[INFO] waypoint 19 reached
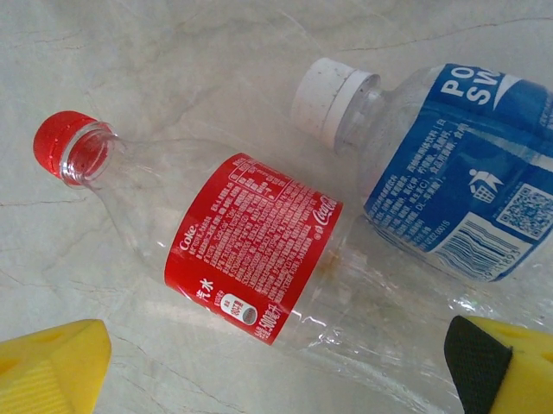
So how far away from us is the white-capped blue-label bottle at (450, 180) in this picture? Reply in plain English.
9.4 centimeters from the camera.
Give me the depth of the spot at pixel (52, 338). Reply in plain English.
Approximately 7.8 centimeters.
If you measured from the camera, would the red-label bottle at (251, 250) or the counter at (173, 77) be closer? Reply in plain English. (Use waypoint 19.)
That would be the red-label bottle.
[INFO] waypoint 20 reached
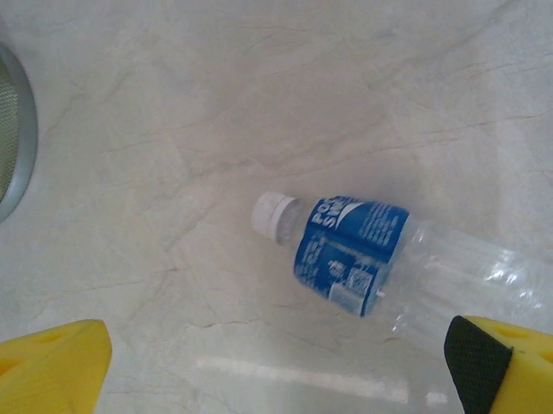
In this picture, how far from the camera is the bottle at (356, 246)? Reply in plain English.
The camera is 17.2 centimeters from the bottle at (356, 246).
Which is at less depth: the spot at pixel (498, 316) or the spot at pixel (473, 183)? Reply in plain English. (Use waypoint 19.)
It looks like the spot at pixel (473, 183) is nearer.
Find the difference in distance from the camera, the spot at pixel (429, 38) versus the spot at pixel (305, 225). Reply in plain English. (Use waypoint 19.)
3.0 centimeters behind.
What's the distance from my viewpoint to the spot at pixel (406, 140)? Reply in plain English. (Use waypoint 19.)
I'd estimate 9.9 centimeters.
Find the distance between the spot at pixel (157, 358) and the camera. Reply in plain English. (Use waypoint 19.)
I'd say 19.6 centimeters.
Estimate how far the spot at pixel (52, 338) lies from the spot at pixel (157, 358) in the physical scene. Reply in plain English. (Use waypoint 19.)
13.2 centimeters
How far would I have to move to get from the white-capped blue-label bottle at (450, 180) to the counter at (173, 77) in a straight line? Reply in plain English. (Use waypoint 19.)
approx 13.8 centimeters
